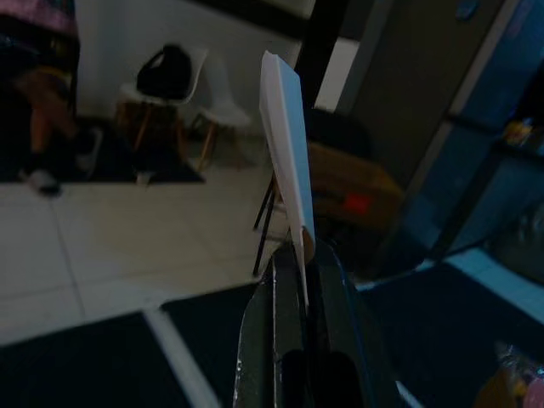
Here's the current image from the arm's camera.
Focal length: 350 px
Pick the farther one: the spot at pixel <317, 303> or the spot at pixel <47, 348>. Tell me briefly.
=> Farther: the spot at pixel <47, 348>
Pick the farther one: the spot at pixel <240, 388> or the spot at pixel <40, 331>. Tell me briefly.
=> Farther: the spot at pixel <40, 331>
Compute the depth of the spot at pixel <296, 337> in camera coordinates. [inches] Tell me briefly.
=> 2.7 inches, roughly.
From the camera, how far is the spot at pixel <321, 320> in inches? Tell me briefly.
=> About 2.8 inches.
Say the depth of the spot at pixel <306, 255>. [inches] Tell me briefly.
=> 3.3 inches.
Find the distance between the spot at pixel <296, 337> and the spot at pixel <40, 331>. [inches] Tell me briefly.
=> Around 45.3 inches.
